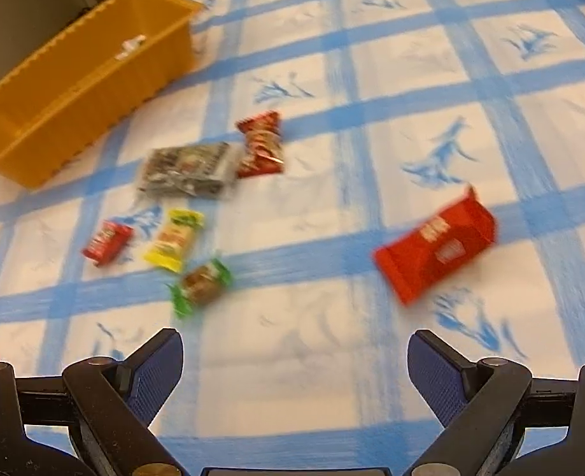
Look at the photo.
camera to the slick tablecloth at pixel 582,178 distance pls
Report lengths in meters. 0.254 m
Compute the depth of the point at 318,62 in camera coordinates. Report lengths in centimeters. 40.4 cm
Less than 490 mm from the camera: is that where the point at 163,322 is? yes
